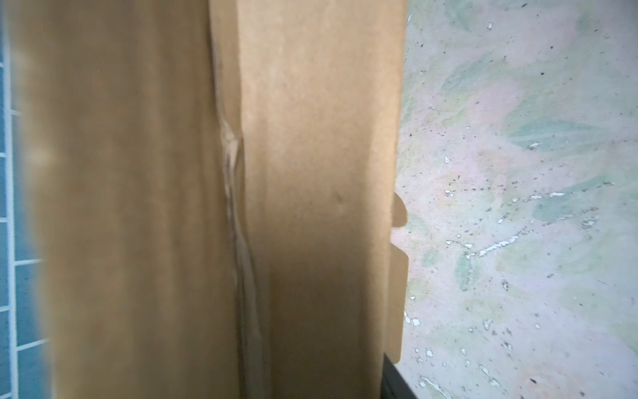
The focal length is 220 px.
What distance separates the surface at column 475, row 113 from the camera (inches)? Round it. Leave out the unit.
Answer: 8
what is distance of the surface at column 502, row 159 to the camera
I need it in inches. Round it. Leave out the unit.
Answer: 8
Verify: the surface at column 430, row 360 has smaller depth from the camera than the surface at column 557, row 382. True or false?
Answer: false
How far back from the lens is the surface at column 436, row 217 (inches)? Round it. Leave out the unit.
Answer: 9
Is the surface at column 410, row 51 nearer than 4 in to the camera or not? True or false?
Answer: false
distance camera the surface at column 447, row 157
I need it in inches. Round it. Leave out the unit.
Answer: 9
